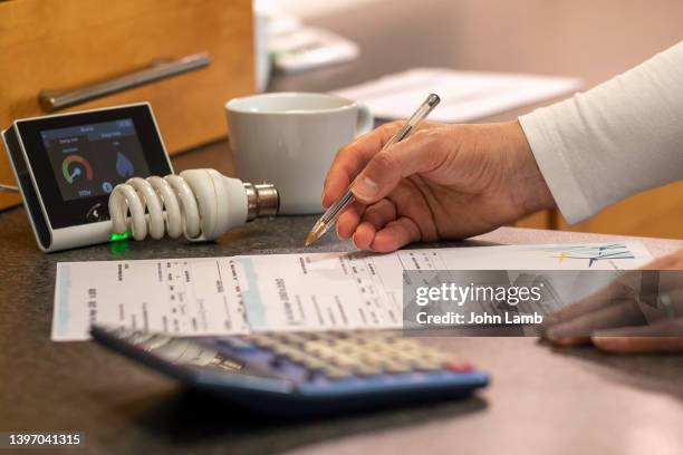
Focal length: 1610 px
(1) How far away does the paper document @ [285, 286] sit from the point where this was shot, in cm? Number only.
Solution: 77.9
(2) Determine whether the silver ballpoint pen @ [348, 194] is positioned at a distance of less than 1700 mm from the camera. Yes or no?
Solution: yes
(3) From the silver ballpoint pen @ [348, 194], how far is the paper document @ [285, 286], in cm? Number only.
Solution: 9.1
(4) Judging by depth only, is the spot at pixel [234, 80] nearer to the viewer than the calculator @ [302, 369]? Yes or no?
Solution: no
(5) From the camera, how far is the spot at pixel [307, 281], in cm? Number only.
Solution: 78.6
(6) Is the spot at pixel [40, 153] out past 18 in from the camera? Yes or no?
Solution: yes
